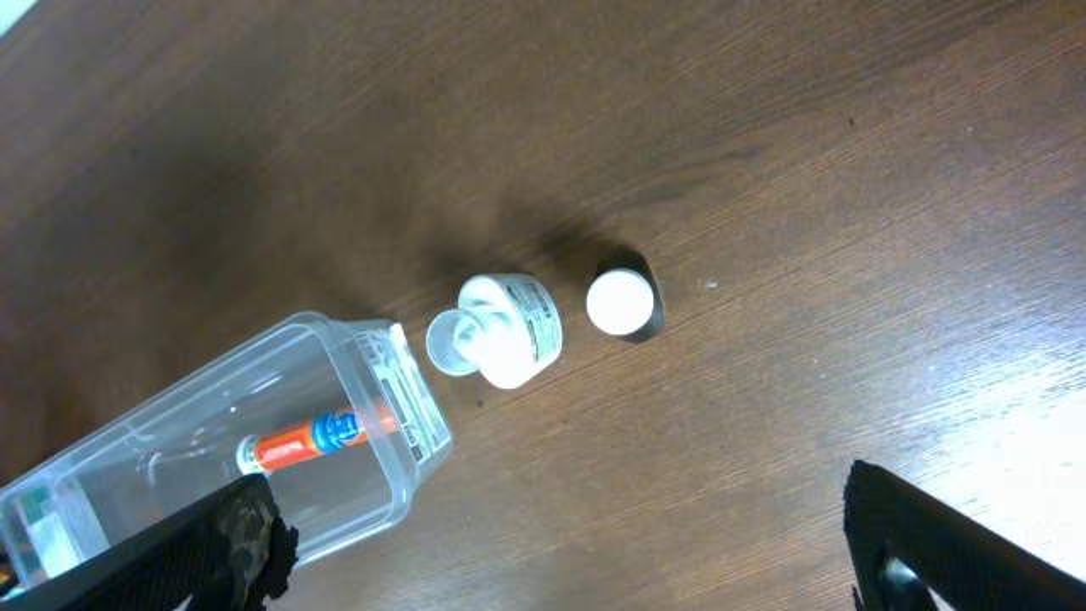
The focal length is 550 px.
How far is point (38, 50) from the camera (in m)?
0.480
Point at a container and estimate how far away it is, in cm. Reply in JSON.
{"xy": [77, 498], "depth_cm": 49.5}
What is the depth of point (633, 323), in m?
0.251
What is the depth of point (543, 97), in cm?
36.6
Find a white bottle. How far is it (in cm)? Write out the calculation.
Location: (496, 338)
Edges: (493, 275), (493, 384)
Apparent span = 384 - 275 = 109 px
Actual span: about 5.6 cm
Distance from the camera = focal length * actual span / apparent span = 550 * 5.6 / 109 = 28.3 cm
